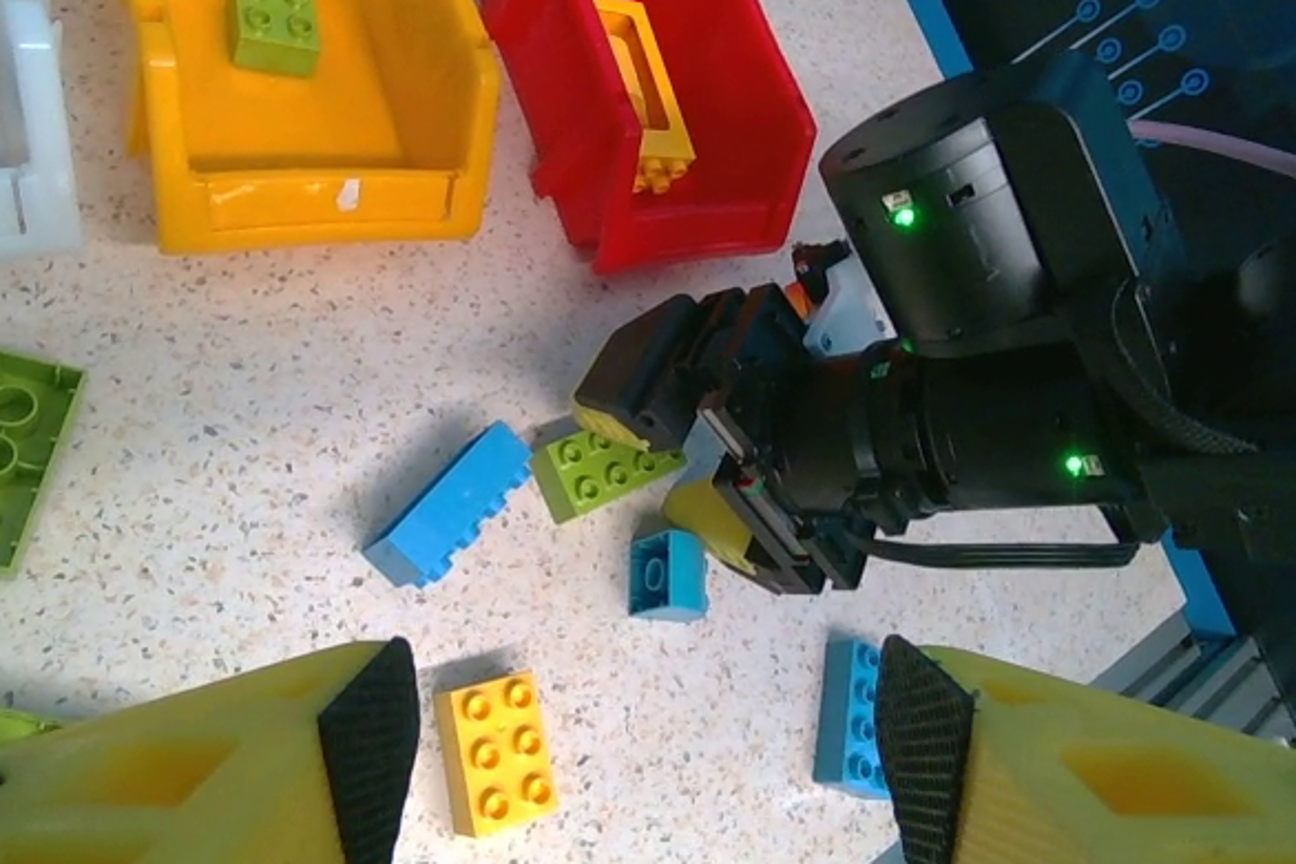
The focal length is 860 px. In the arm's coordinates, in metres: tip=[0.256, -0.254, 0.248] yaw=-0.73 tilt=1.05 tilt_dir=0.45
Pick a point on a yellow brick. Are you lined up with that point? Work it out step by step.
Yellow brick: pixel (498, 750)
Spot straight below the gripper: (242, 751)
Gap right in the picture ≈ 0.078 m
Gap up in the picture ≈ 0.003 m
Picture right, in the arm's axes = (cos(yaw), sin(yaw)) = (cos(-0.73), sin(-0.73)) = (0.745, -0.667)
Picture up, in the arm's axes = (-sin(yaw), cos(yaw)) = (0.667, 0.745)
Move = gap right * picture right + gap up * picture up = 0.078 * (0.745, -0.667) + 0.003 * (0.667, 0.745) = (0.060, -0.050) m
New position = tip + move = (0.256, -0.254) + (0.060, -0.050) = (0.316, -0.304) m
Distance to move = sqrt(0.060^2 + (-0.050)^2) = 0.078 m
Lined up (within 0.02 m)? 0.078 >= 0.02, so no
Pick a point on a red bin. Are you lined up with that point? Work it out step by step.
Red bin: pixel (571, 109)
Spot straight below the gripper: (242, 751)
Gap right in the picture ≈ 0.079 m
Gap up in the picture ≈ 0.267 m
Picture right, in the arm's axes = (cos(yaw), sin(yaw)) = (cos(-0.73), sin(-0.73)) = (0.745, -0.667)
Picture up, in the arm's axes = (-sin(yaw), cos(yaw)) = (0.667, 0.745)
Move = gap right * picture right + gap up * picture up = 0.079 * (0.745, -0.667) + 0.267 * (0.667, 0.745) = (0.237, 0.146) m
New position = tip + move = (0.256, -0.254) + (0.237, 0.146) = (0.493, -0.108) m
Distance to move = sqrt(0.237^2 + 0.146^2) = 0.278 m
Lined up (within 0.02 m)? 0.278 >= 0.02, so no
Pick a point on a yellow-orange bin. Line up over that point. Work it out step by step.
Yellow-orange bin: pixel (427, 87)
Spot straight below the gripper: (242, 751)
Gap right in the picture ≈ 0.016 m
Gap up in the picture ≈ 0.252 m
Picture right, in the arm's axes = (cos(yaw), sin(yaw)) = (cos(-0.73), sin(-0.73)) = (0.745, -0.667)
Picture up, in the arm's axes = (-sin(yaw), cos(yaw)) = (0.667, 0.745)
Move = gap right * picture right + gap up * picture up = 0.016 * (0.745, -0.667) + 0.252 * (0.667, 0.745) = (0.180, 0.177) m
New position = tip + move = (0.256, -0.254) + (0.180, 0.177) = (0.436, -0.077) m
Distance to move = sqrt(0.180^2 + 0.177^2) = 0.252 m
Lined up already (within 0.02 m)? 0.252 >= 0.02, so no
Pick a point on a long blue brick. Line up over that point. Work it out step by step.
Long blue brick: pixel (445, 502)
Spot straight below the gripper: (242, 751)
Gap right in the picture ≈ 0.047 m
Gap up in the picture ≈ 0.082 m
Picture right, in the arm's axes = (cos(yaw), sin(yaw)) = (cos(-0.73), sin(-0.73)) = (0.745, -0.667)
Picture up, in the arm's axes = (-sin(yaw), cos(yaw)) = (0.667, 0.745)
Move = gap right * picture right + gap up * picture up = 0.047 * (0.745, -0.667) + 0.082 * (0.667, 0.745) = (0.090, 0.030) m
New position = tip + move = (0.256, -0.254) + (0.090, 0.030) = (0.346, -0.224) m
Distance to move = sqrt(0.090^2 + 0.030^2) = 0.095 m
Lined up already (within 0.02 m)? 0.095 >= 0.02, so no
